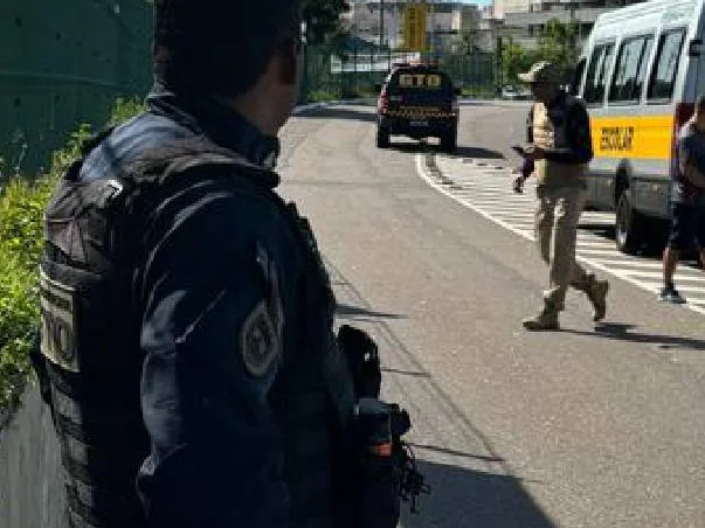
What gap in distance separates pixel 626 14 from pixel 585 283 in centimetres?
848

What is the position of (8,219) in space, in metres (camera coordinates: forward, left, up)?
(7.51, 1.44, 0.19)

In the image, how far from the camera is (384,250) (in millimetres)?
18625

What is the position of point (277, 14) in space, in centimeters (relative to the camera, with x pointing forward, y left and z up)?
(259, 11, 37)

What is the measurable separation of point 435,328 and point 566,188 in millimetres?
1404

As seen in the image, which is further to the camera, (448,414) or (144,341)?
(448,414)

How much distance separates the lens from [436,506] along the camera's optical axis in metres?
7.53

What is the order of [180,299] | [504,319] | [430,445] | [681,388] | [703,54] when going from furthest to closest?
[703,54]
[504,319]
[681,388]
[430,445]
[180,299]

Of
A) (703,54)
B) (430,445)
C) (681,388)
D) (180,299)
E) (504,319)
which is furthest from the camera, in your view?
(703,54)

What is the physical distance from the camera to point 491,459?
8.43 m

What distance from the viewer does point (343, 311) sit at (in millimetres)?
13505

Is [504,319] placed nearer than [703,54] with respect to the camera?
Yes

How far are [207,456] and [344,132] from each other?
4523 cm

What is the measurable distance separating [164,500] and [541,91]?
34.7 feet

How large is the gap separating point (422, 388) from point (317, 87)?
6940cm

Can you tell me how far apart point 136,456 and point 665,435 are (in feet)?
22.4

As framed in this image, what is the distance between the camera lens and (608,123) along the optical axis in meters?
20.4

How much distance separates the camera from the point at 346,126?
50.6 meters

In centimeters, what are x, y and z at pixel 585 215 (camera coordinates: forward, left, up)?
(2598, -346, 72)

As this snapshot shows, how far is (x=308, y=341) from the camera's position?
2.51 m

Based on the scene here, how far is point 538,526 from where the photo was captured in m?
7.16

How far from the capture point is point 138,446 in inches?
99.3

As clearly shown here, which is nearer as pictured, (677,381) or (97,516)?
(97,516)
